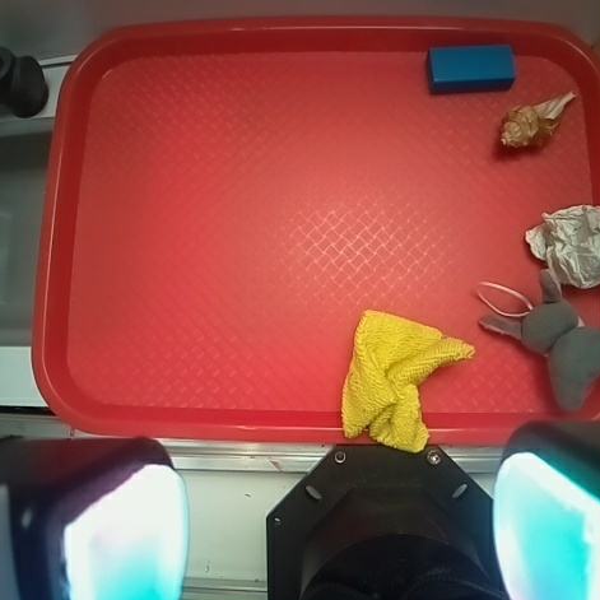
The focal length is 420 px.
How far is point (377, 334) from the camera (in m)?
0.252
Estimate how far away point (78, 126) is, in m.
0.297
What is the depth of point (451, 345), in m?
0.247
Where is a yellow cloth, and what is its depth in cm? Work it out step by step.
Pixel: (399, 350)
Edges: (384, 443), (419, 325)
Span in the image = sqrt((419 - 384)^2 + (443 - 325)^2) = 123 px
Real span: about 7.6 cm
Distance from the camera = focal length * real span / span in the image = 420 * 7.6 / 123 = 26.0 cm
